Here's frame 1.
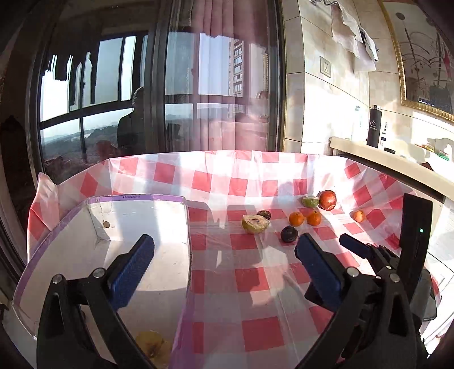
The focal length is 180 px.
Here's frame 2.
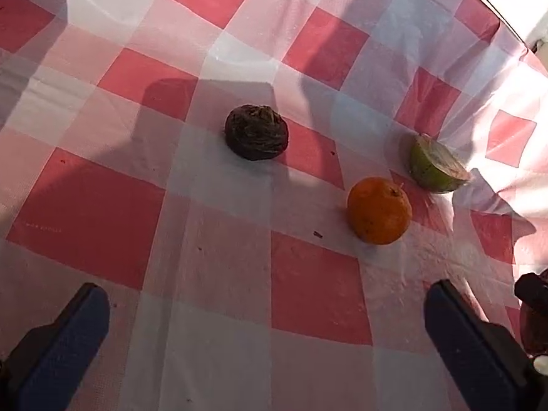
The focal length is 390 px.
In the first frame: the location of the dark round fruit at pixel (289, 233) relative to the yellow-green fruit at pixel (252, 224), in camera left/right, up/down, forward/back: 8.5 cm to the right, 2.1 cm down and 1.6 cm back
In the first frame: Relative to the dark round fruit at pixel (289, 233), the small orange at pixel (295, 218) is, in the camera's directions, 3.7 cm to the right, 2.6 cm up and 5.5 cm forward.
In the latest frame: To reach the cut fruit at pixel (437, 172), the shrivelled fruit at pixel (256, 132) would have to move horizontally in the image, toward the right.
